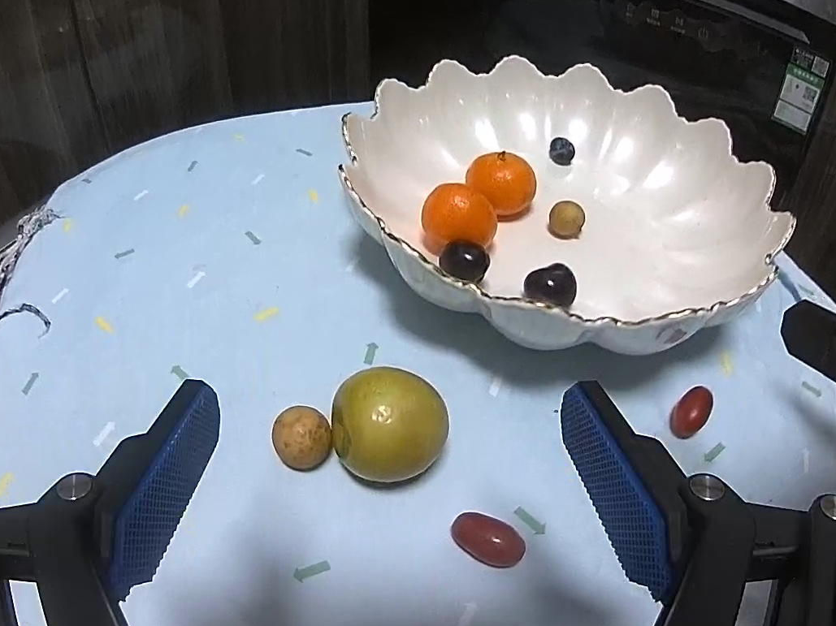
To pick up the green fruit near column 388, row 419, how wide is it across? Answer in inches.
~1.8 inches

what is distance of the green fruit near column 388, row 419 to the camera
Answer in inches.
~6.9 inches

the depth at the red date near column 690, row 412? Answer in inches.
~7.7 inches

